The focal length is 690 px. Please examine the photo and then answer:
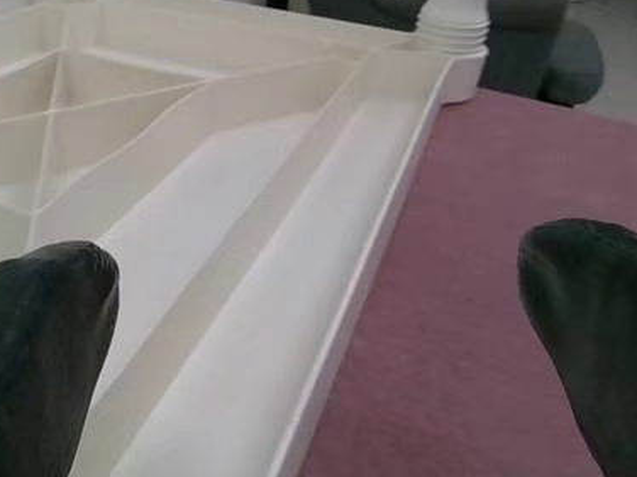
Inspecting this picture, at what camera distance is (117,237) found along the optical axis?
27.8cm

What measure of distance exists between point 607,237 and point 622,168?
39.0 centimetres

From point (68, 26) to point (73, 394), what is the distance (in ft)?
1.550

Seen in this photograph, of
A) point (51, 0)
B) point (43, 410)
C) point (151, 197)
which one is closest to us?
point (43, 410)

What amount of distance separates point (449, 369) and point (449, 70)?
263 millimetres

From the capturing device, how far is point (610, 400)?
3.31 inches

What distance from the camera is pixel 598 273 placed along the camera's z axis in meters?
0.086

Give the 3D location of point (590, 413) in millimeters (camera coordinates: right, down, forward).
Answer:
(34, 22, 89)

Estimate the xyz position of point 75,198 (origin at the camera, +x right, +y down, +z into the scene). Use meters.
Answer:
(-0.087, -0.014, 0.239)

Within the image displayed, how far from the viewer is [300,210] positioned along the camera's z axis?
1.048ft

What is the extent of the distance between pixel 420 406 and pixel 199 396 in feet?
0.256

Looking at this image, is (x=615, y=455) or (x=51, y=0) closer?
(x=615, y=455)

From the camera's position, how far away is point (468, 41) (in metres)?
0.471

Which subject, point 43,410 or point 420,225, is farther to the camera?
point 420,225

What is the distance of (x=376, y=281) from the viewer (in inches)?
11.64

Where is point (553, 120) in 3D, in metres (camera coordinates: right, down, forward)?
(0.168, -0.085, 0.505)

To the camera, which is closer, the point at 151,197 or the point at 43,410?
the point at 43,410

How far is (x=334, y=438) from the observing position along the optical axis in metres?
0.226

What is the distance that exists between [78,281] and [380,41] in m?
0.419

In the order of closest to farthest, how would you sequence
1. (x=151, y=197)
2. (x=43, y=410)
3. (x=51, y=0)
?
1. (x=43, y=410)
2. (x=151, y=197)
3. (x=51, y=0)

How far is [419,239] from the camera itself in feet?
1.082

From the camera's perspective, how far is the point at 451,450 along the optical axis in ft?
0.753
